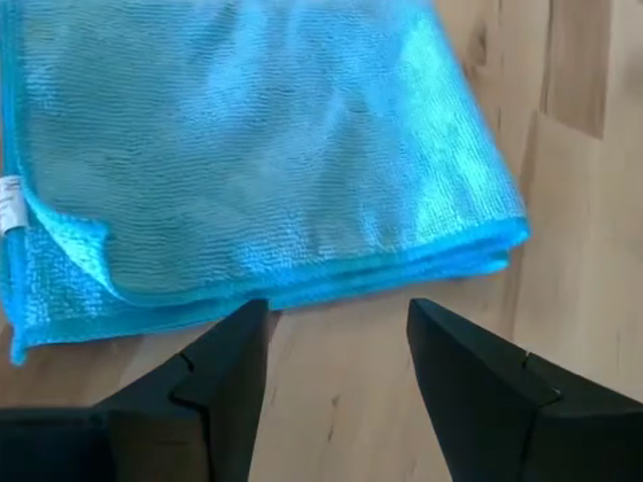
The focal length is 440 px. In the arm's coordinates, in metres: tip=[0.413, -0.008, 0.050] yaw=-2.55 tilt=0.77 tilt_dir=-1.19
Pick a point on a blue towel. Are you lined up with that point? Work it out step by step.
Blue towel: pixel (253, 158)
Spot straight below the gripper: (299, 358)
Gap right in the picture ≈ -0.023 m
Gap up in the picture ≈ 0.077 m
Picture right, in the arm's axes = (cos(yaw), sin(yaw)) = (cos(-2.55), sin(-2.55)) = (-0.830, -0.558)
Picture up, in the arm's axes = (-sin(yaw), cos(yaw)) = (0.558, -0.830)
Move = gap right × picture right + gap up × picture up = -0.023 × (-0.830, -0.558) + 0.077 × (0.558, -0.830) = (0.062, -0.051) m
Target = tip + move = (0.413, -0.008) + (0.062, -0.051) = (0.475, -0.059) m
Distance to move = √(0.062² + (-0.051)²) = 0.080 m
Lined up (within 0.02 m)? 0.080 ≥ 0.02, so no
